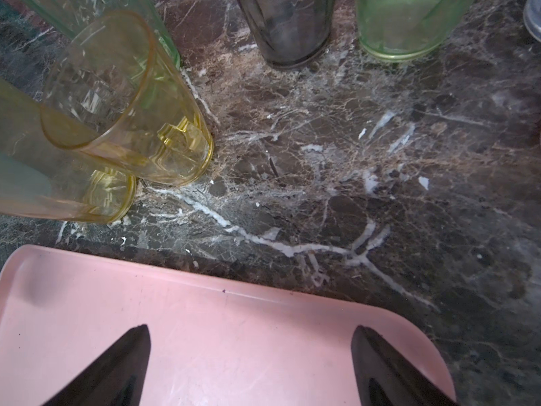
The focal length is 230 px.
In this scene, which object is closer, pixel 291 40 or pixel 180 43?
pixel 291 40

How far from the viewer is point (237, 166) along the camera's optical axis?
19.0 centimetres

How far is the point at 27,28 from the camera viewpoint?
0.347 metres

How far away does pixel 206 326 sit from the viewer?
160mm

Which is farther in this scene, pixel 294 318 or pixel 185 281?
pixel 185 281

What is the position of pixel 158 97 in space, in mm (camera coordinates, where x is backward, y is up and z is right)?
(-118, 52, -60)

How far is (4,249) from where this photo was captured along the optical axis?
0.777 feet

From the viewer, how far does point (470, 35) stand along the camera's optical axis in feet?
0.565

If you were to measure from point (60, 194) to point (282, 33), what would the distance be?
7.62 inches

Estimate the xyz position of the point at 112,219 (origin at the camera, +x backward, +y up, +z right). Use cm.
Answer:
(-20.4, -1.5, -15.2)

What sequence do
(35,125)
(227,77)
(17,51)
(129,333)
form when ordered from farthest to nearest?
(17,51)
(227,77)
(35,125)
(129,333)

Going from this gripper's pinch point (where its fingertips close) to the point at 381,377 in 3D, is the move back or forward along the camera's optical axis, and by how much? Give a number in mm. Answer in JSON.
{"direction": "back", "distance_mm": 22}

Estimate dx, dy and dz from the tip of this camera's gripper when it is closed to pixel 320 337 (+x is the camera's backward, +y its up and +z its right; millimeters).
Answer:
(-51, -25, 40)

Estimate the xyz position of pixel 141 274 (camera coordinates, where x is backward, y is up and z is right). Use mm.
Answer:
(-182, -57, -110)

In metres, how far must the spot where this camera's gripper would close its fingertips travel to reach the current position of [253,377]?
0.075

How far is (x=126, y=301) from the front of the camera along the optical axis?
0.180 metres

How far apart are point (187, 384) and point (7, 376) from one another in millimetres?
199

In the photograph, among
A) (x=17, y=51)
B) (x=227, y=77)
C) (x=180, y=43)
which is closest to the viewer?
(x=227, y=77)

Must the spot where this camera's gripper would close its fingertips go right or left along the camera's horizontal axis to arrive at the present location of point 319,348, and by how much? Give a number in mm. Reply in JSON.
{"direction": "right", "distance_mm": 39}

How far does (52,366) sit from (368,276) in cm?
27.4

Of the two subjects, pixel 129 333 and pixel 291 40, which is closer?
pixel 129 333

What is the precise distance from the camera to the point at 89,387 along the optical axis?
0.058 metres

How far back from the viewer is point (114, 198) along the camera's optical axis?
202mm

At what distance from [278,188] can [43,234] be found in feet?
0.867

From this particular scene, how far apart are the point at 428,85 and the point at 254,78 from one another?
0.431ft

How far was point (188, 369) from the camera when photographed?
156mm

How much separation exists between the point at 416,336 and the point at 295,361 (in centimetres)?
6.9
